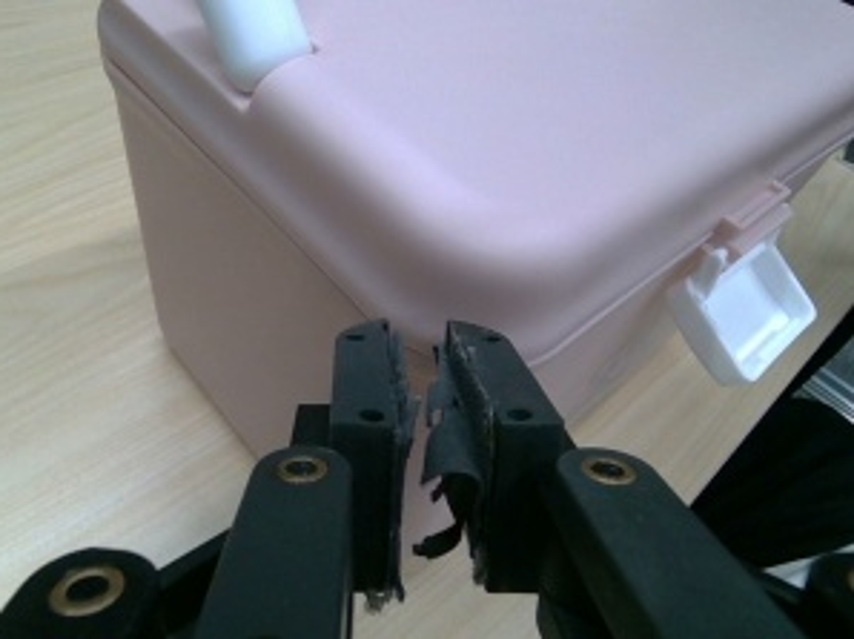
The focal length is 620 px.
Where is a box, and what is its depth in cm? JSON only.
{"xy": [523, 167], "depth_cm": 12.3}
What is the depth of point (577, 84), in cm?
13.6
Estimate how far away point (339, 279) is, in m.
0.118
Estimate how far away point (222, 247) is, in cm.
17.0
